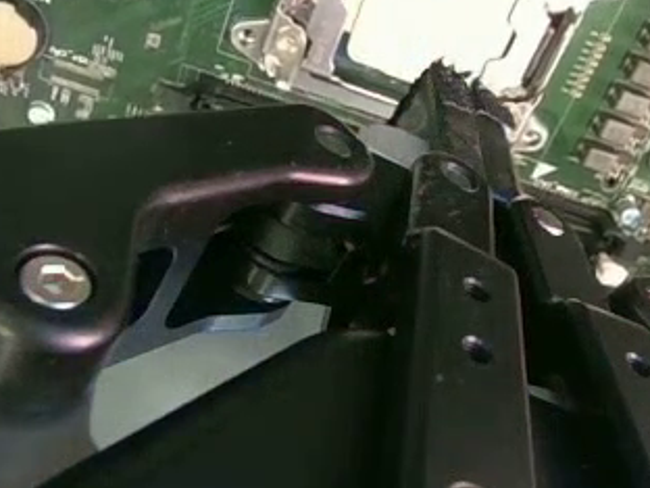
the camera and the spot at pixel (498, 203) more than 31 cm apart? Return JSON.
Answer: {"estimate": false}
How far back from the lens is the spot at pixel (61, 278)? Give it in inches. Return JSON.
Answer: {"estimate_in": 2.9}
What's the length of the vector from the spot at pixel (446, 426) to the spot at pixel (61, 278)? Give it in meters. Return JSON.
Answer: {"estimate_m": 0.035}
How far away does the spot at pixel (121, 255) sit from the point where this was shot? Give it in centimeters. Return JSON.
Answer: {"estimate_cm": 7.7}
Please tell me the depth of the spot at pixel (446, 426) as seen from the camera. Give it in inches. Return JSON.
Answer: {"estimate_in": 2.8}
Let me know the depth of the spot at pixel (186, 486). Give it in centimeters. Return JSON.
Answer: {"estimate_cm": 6.5}
